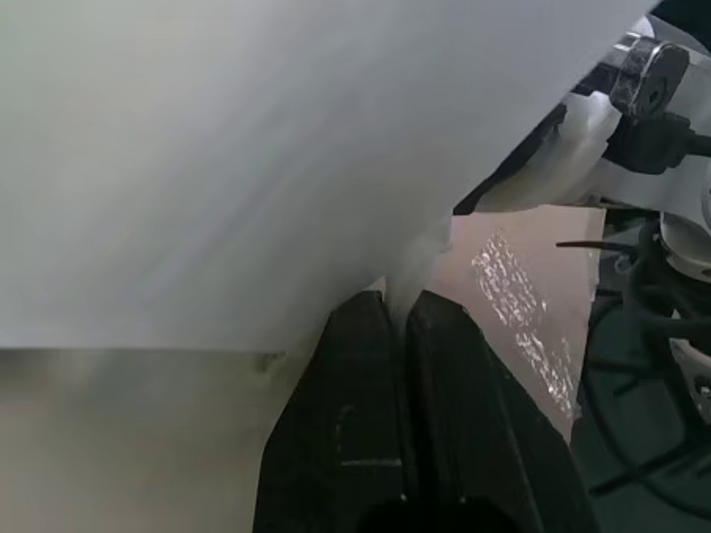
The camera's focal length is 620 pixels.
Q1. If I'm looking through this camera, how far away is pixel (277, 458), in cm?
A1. 6.2

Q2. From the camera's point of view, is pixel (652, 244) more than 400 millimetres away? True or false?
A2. false

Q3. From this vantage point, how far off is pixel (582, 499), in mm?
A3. 60

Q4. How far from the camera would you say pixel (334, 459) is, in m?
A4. 0.060

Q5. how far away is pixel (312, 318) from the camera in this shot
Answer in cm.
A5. 8.5

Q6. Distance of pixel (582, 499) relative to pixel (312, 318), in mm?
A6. 40

